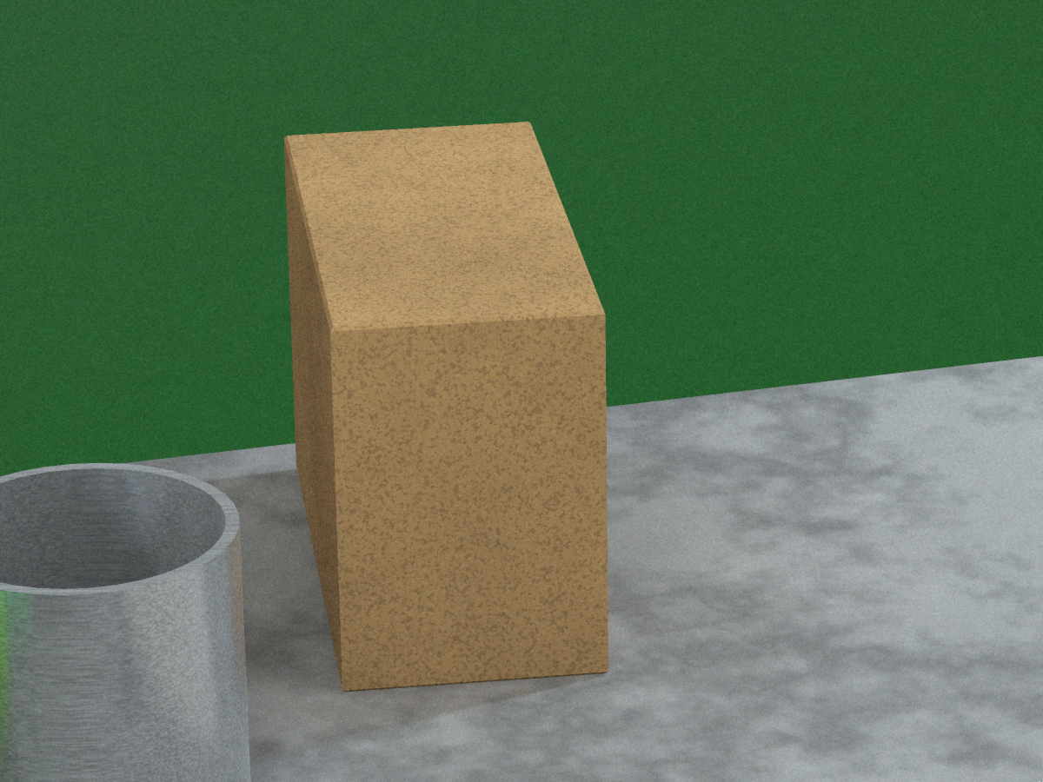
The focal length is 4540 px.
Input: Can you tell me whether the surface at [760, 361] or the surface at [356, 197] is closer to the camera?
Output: the surface at [356, 197]
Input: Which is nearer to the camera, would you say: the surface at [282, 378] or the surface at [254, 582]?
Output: the surface at [254, 582]
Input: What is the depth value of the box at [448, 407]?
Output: 104.9 cm
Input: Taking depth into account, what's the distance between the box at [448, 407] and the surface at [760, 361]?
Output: 192.0 cm
